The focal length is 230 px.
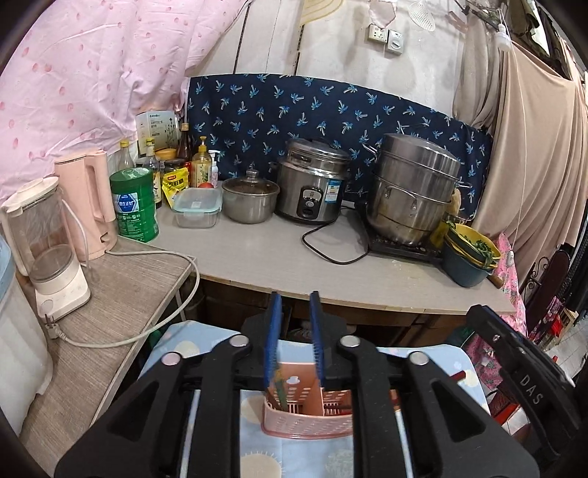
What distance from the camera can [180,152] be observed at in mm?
768

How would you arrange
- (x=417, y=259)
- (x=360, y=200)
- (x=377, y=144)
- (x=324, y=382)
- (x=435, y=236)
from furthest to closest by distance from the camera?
(x=360, y=200) → (x=377, y=144) → (x=435, y=236) → (x=417, y=259) → (x=324, y=382)

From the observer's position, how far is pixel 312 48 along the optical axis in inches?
29.72

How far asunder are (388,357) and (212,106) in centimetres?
107.2

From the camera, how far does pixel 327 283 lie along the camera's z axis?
523 mm

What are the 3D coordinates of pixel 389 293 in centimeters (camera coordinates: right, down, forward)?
(23.6, 13.8, 52.0)

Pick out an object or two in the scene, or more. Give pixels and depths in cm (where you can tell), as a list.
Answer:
- pink perforated utensil basket [307,419]: 17.4 cm
- green-handled utensil [281,390]
- rice cooker [312,184]: 67.9 cm
- table [265,254]: 58.4 cm

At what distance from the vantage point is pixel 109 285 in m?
0.335

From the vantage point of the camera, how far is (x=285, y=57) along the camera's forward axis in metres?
0.784

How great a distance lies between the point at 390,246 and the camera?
2.146 feet

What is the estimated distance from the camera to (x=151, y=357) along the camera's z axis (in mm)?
304

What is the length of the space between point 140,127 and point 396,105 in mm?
1026

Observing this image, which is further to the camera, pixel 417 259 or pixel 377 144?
pixel 377 144

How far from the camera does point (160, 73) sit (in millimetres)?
555

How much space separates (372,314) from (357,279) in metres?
0.169

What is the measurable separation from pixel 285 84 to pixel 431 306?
0.935 metres

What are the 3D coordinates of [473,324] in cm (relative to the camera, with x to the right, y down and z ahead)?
(13.6, 6.5, 12.2)

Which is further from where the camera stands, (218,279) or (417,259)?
(417,259)
